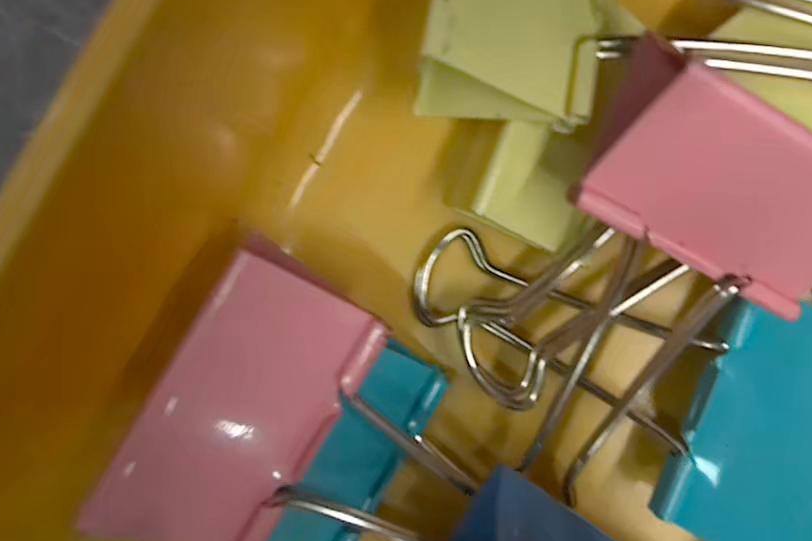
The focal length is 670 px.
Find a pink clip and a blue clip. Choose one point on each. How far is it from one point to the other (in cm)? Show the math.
Pink clip: at (712, 179), depth ≈ 11.9 cm
Blue clip: at (792, 396), depth ≈ 13.4 cm
Difference in the image plane ≈ 4.5 cm
Depth difference = 13.4 - 11.9 = 1.5 cm
Straight-line distance = √(difference in the image plane² + depth difference²) = √(4.5² + 1.5²) = 4.7 cm
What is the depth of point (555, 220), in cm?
14.2
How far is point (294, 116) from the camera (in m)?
0.14
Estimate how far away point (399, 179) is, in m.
0.15
